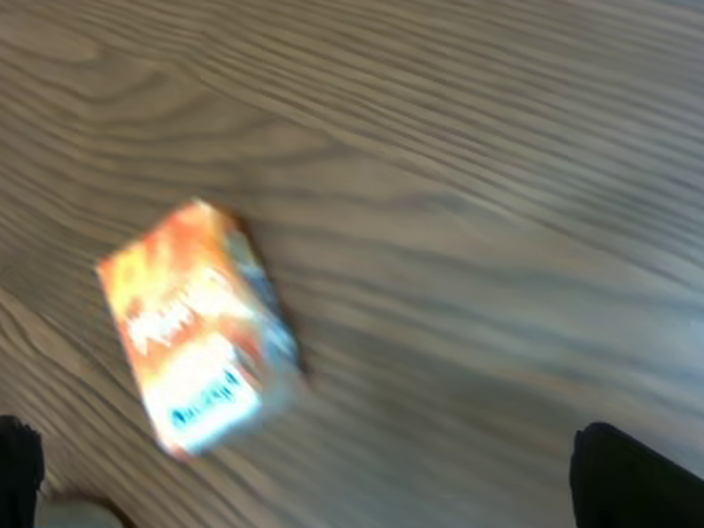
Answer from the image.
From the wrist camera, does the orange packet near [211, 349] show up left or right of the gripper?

Pretty sure it's left.

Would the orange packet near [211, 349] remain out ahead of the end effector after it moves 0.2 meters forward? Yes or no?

no

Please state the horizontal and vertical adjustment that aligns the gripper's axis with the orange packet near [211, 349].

Move 0.035 meters to the left and 0.050 meters down.

